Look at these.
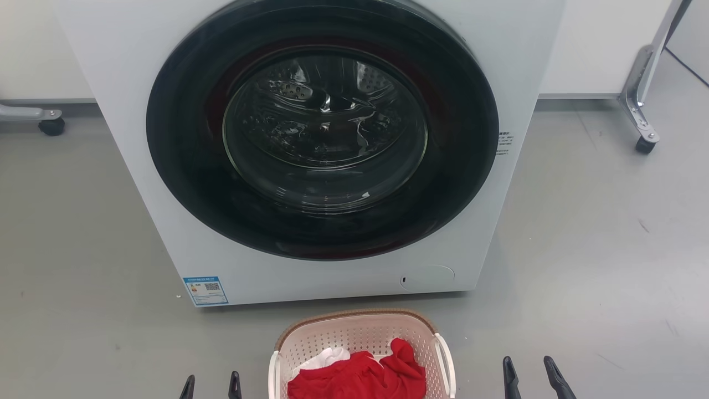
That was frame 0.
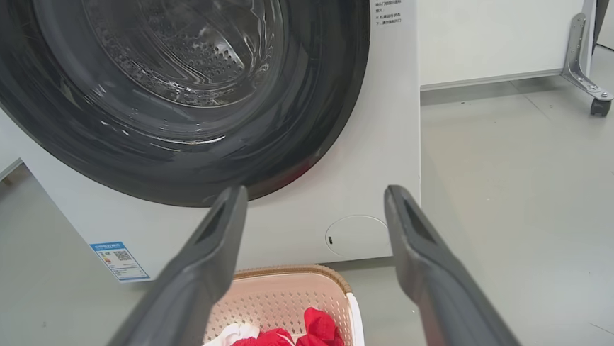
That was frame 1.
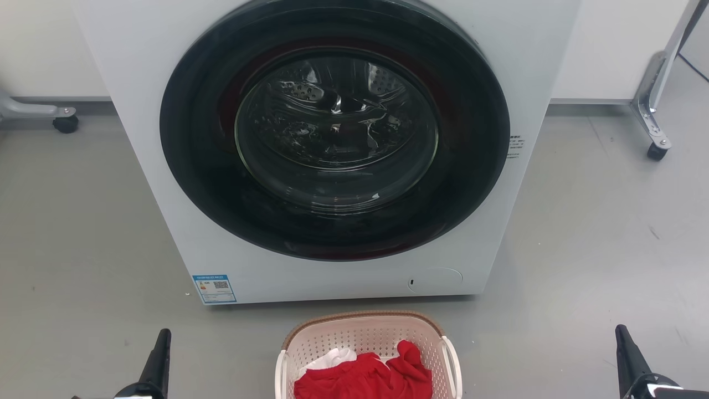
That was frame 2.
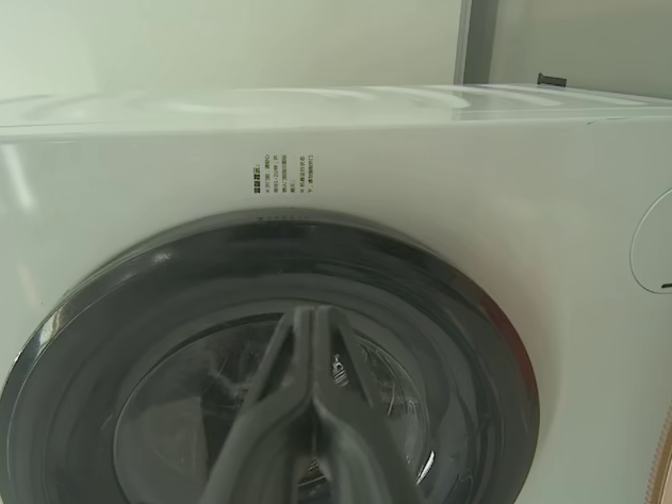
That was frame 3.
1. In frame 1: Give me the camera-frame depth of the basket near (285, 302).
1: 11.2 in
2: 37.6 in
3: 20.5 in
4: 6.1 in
3
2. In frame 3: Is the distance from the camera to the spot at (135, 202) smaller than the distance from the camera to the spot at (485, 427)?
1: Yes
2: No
1
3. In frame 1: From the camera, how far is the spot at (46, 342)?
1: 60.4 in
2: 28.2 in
2
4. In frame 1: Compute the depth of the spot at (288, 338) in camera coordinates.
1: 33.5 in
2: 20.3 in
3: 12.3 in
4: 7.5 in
2
